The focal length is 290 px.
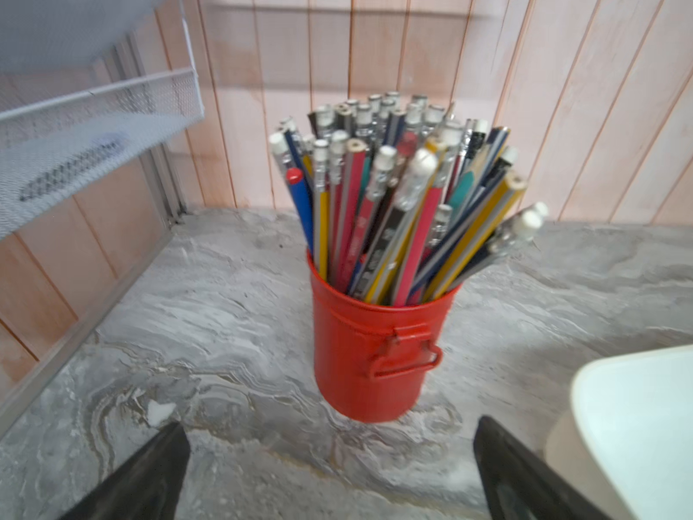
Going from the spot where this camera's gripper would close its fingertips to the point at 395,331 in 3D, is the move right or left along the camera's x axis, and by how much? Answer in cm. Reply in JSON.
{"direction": "right", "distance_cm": 3.0}

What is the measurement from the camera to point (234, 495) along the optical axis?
0.173 meters

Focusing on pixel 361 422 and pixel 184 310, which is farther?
pixel 184 310

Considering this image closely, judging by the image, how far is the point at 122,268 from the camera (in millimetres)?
330

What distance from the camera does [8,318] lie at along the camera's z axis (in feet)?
0.768

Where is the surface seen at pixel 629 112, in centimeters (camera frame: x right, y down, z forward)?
(35.5, -17.3, 39.1)

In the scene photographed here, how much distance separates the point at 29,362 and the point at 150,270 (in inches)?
4.90

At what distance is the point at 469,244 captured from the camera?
115mm

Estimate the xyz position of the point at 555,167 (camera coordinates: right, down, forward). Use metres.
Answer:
(0.290, -0.120, 0.426)

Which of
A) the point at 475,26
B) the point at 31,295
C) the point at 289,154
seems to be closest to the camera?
the point at 289,154

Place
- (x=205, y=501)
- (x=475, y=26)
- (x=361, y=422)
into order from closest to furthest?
(x=205, y=501) < (x=361, y=422) < (x=475, y=26)

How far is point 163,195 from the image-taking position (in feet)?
1.334

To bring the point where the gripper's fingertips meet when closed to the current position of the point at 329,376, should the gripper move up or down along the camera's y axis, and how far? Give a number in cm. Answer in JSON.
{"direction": "down", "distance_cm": 2.4}

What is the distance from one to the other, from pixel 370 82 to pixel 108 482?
16.15 inches

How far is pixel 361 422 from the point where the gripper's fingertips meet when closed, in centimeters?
13.3

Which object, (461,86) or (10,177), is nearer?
(10,177)

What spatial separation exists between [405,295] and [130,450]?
20.9cm

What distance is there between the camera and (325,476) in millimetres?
184

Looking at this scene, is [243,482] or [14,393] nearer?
[243,482]

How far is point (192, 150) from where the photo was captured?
412mm

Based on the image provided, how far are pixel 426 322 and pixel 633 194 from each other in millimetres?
482

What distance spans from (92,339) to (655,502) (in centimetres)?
43.2

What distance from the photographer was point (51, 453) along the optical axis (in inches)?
7.18

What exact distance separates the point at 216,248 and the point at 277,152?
0.269 m

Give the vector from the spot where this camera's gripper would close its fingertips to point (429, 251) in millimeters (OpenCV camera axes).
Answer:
(42, -56, 40)

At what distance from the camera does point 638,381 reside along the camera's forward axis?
19.3 cm

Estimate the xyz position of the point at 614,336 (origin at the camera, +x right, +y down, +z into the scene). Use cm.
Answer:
(24.9, 6.7, 28.4)
